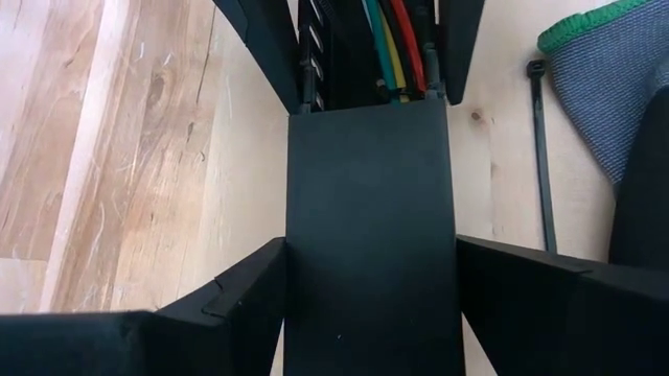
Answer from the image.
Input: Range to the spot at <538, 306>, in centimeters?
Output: 6.9 cm
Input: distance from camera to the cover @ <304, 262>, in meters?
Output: 0.099 m
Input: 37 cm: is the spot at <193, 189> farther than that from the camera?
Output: No
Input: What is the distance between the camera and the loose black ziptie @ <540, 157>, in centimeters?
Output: 13.5 cm
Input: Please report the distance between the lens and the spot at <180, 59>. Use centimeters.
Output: 18.2 cm
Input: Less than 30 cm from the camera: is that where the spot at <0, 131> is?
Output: Yes
